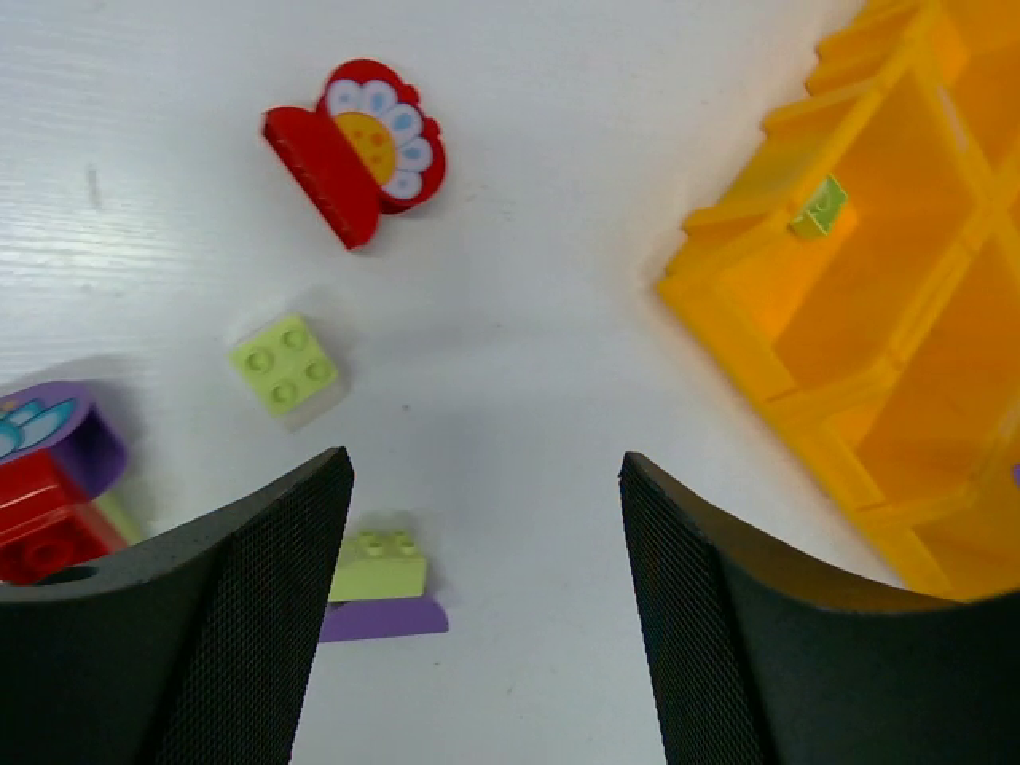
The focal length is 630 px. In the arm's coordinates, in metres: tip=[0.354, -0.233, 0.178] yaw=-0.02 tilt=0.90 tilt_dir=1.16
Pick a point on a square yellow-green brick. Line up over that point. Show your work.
Square yellow-green brick: pixel (287, 364)
Going straight down, the gripper lands at: (344, 399)
Offset right in the picture ~ -0.030 m
Offset up in the picture ~ 0.018 m
Picture right, in the arm's axes = (cos(yaw), sin(yaw)) = (cos(-0.02), sin(-0.02)) = (1.000, -0.020)
Picture up, in the arm's axes = (-sin(yaw), cos(yaw)) = (0.020, 1.000)
Move = offset right * picture right + offset up * picture up = -0.030 * (1.000, -0.020) + 0.018 * (0.020, 1.000) = (-0.030, 0.019) m
Target = tip + move = (0.354, -0.233) + (-0.030, 0.019) = (0.324, -0.214) m
Distance to move = sqrt((-0.030)**2 + 0.019**2) = 0.036 m
Already lined up (within 0.02 m)? 0.036 >= 0.02, so no
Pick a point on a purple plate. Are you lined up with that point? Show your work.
Purple plate: pixel (386, 617)
Going straight down, the gripper lands at: (344, 399)
Offset right in the picture ~ 0.013 m
Offset up in the picture ~ -0.100 m
Picture right, in the arm's axes = (cos(yaw), sin(yaw)) = (cos(-0.02), sin(-0.02)) = (1.000, -0.020)
Picture up, in the arm's axes = (-sin(yaw), cos(yaw)) = (0.020, 1.000)
Move = offset right * picture right + offset up * picture up = 0.013 * (1.000, -0.020) + (-0.100) * (0.020, 1.000) = (0.011, -0.100) m
Target = tip + move = (0.354, -0.233) + (0.011, -0.100) = (0.365, -0.333) m
Distance to move = sqrt(0.011**2 + (-0.100)**2) = 0.101 m
Lined up (within 0.02 m)? 0.101 >= 0.02, so no
